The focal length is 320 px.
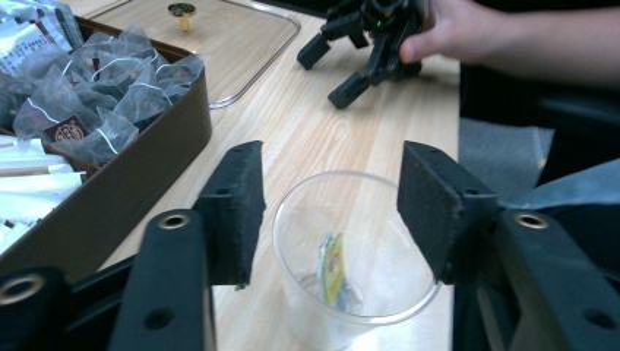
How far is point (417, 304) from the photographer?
11.3cm

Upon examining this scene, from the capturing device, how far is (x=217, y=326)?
187 mm

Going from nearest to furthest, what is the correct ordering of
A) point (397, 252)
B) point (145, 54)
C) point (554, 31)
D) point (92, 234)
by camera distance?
point (397, 252) < point (92, 234) < point (145, 54) < point (554, 31)

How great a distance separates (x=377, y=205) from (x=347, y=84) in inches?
7.38

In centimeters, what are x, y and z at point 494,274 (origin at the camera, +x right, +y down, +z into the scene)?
(4.4, 2.3, 7.5)

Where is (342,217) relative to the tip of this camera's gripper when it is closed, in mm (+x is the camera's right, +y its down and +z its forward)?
(8, 21, 62)

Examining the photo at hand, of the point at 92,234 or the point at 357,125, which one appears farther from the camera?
the point at 357,125

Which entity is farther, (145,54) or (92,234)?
(145,54)

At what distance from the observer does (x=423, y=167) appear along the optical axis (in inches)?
3.79

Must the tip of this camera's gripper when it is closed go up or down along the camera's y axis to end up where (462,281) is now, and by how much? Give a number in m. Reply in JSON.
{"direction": "down", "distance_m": 0.027}

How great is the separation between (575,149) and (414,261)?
0.381 m

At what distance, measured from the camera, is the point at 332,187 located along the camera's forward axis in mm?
160

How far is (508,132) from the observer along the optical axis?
1.513 meters

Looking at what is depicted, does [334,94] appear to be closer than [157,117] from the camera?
No

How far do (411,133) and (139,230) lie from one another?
0.860 ft

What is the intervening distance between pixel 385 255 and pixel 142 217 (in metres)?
0.170

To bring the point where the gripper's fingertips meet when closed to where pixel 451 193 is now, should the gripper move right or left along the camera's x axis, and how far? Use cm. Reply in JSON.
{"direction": "right", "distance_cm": 2.6}

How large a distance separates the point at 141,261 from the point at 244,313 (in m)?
0.149

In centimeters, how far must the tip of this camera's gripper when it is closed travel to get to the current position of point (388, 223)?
6.5

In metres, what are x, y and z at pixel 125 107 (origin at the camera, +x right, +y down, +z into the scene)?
(-0.124, -0.046, 0.212)

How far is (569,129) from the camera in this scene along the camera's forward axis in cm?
35.3

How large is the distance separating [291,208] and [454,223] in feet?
0.267

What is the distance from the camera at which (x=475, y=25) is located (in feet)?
1.039

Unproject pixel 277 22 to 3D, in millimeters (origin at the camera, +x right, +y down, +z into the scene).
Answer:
(-48, -223, 461)

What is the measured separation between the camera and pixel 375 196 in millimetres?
161

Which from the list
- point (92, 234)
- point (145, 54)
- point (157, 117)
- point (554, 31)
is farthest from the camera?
point (554, 31)

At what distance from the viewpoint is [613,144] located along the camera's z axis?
1.140ft
